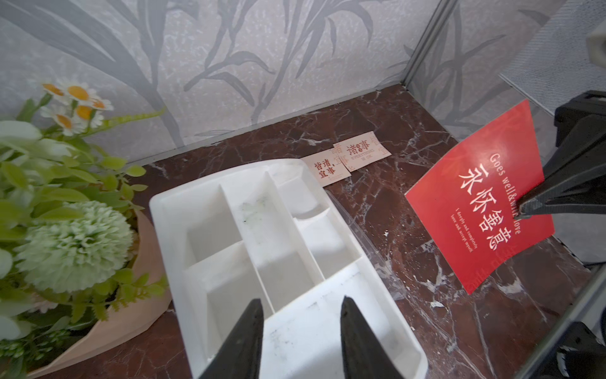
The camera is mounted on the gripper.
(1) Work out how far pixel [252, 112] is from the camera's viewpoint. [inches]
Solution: 23.3
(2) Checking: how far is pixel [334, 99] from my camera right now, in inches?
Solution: 27.4
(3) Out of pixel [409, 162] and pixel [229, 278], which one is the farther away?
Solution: pixel [409, 162]
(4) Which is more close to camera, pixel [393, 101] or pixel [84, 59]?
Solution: pixel [84, 59]
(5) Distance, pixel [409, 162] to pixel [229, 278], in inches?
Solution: 22.4
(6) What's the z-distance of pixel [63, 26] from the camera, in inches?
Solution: 12.1
